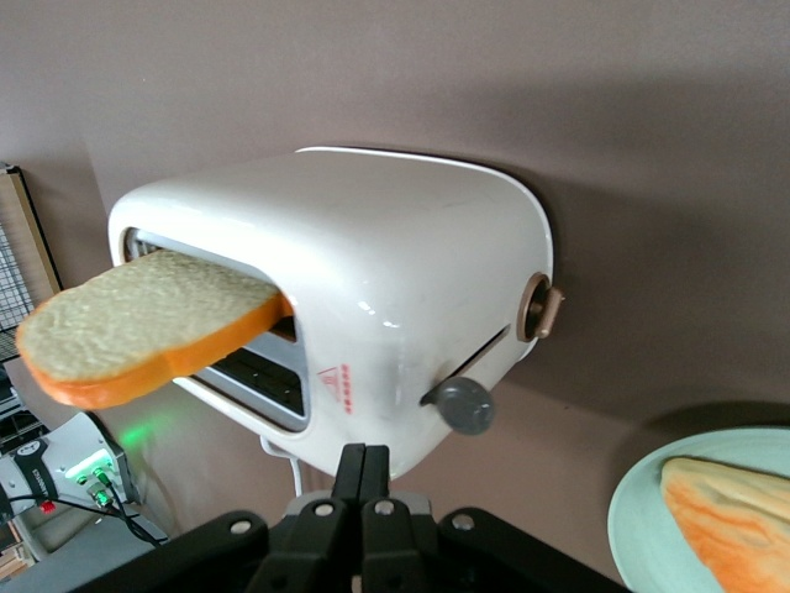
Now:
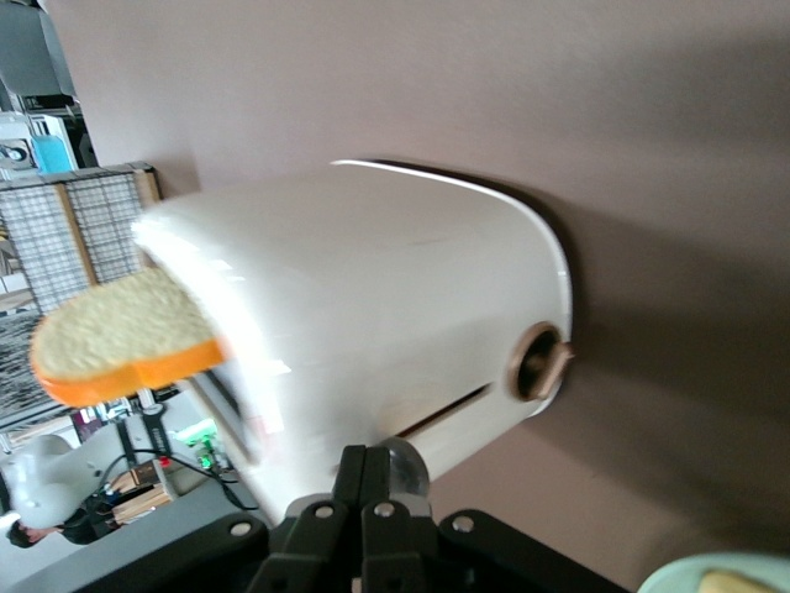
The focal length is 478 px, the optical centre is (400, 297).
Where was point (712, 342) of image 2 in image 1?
[665, 277]
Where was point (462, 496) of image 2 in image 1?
[434, 458]
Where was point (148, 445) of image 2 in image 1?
[26, 490]
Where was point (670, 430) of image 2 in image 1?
[632, 354]
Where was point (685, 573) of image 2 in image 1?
[649, 466]
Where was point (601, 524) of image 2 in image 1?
[573, 448]
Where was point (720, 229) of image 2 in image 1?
[669, 187]
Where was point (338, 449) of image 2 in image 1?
[423, 381]
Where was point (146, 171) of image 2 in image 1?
[8, 171]
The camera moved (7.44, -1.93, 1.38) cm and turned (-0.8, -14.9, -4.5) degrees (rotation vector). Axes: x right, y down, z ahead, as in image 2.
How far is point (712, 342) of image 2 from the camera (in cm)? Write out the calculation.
Match in image 1: (665, 277)
Lens distortion: small
With the camera's turn undone = (665, 277) rotated by (0.8, 14.9, 4.5) degrees = (861, 296)
Disparity in x = 861 - 712 = 149 px
Pixels from centre = 861 - 400 = 461 px
Depth = (focal length * move right - pixels from centre * move ahead) / disparity = (478 * 7.44 - 461 * 1.38) / 149 = (3556.32 - 636.18) / 149 = 2920.14 / 149 = 19.6 cm
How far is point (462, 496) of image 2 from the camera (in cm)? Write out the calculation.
Match in image 1: (434, 458)
Lens distortion: small
With the camera's turn undone = (434, 458) rotated by (0.8, 14.9, 4.5) degrees = (550, 466)
Disparity in x = 550 - 462 = 88 px
Pixels from centre = 550 - 400 = 150 px
Depth = (focal length * move right - pixels from centre * move ahead) / disparity = (478 * 7.44 - 150 * 1.38) / 88 = (3556.32 - 207) / 88 = 3349.32 / 88 = 38.1 cm
